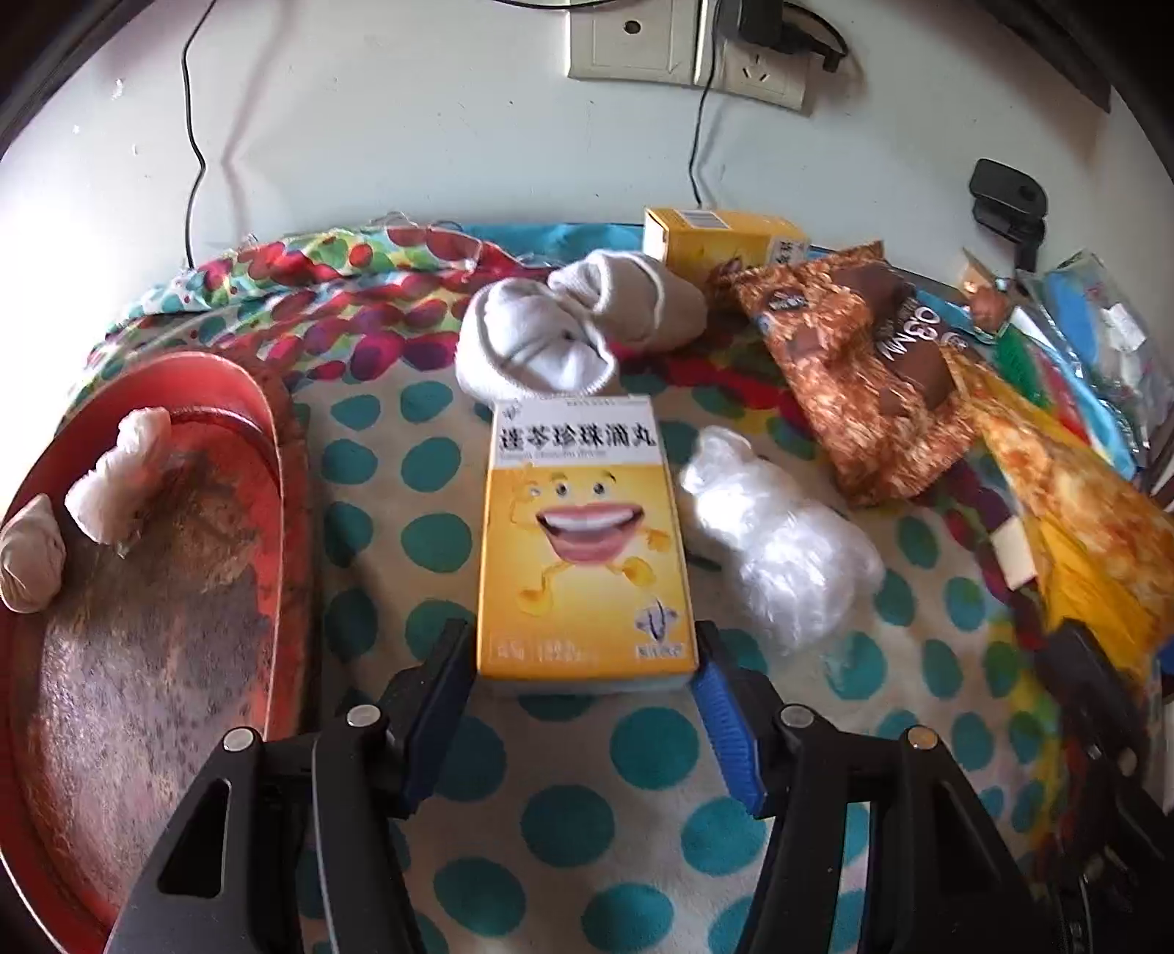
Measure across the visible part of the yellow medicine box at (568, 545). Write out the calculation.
Actual size ≈ 5.0 cm
Opposite edges: (482, 547), (681, 543)
Apparent size = sqrt((681 - 482)^2 + (547 - 543)^2) = 199 px
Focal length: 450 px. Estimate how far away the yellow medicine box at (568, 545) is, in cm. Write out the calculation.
Distance from the camera = focal length * actual size / apparent size = 450 * 5.0 / 199 = 11.3 cm
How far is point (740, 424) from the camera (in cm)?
17.5
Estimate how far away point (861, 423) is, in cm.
14.7
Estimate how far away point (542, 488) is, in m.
0.119
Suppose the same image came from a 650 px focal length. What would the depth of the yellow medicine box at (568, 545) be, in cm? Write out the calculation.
Distance from the camera = focal length * actual size / apparent size = 650 * 5.0 / 199 = 16.3 cm
